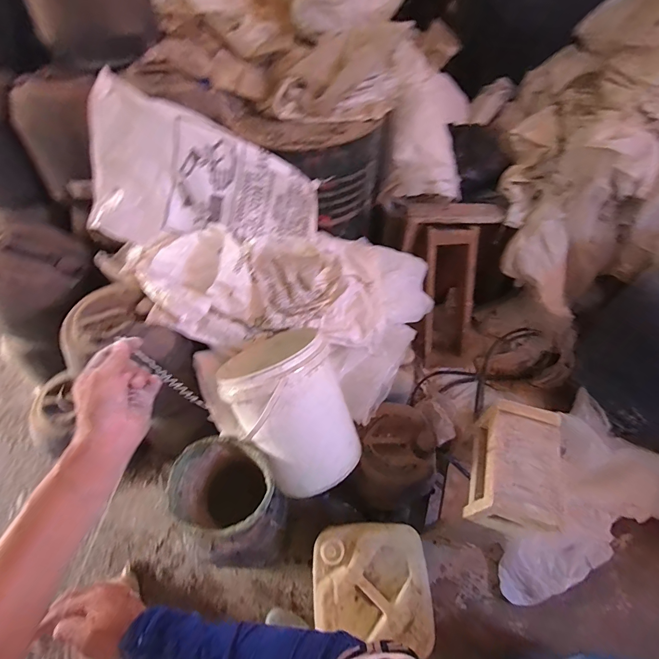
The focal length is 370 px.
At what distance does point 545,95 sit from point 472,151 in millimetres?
518

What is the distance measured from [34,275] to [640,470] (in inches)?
80.86

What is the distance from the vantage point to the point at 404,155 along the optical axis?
1307 mm

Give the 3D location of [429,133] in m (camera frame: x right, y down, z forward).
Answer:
(0.368, -0.722, 1.351)

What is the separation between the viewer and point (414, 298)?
1.261m

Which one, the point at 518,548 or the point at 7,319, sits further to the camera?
the point at 518,548

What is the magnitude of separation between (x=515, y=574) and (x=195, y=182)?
1613 mm

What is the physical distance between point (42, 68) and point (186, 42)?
0.433 metres

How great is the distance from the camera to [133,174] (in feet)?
3.433

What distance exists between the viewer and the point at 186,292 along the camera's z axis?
39.88 inches

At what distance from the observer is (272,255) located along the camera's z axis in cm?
107.0

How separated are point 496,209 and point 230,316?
1037 millimetres

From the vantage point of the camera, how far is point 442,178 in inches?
49.84

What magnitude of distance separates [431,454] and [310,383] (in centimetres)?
50.9

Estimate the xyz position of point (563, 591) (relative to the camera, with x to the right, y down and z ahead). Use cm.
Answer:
(73.7, 82.6, 115.2)

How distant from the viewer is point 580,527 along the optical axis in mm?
1293

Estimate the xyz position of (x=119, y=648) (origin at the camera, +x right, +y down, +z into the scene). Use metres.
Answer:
(-0.218, 0.331, 0.380)

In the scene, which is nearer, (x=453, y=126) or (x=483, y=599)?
(x=483, y=599)

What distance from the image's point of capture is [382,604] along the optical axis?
88.0cm

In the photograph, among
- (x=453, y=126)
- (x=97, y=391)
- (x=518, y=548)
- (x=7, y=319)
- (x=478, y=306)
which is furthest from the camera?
(x=478, y=306)

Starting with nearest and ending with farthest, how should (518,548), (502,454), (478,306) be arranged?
(502,454), (518,548), (478,306)

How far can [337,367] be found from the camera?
3.871ft

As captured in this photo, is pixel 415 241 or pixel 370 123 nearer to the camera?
pixel 370 123
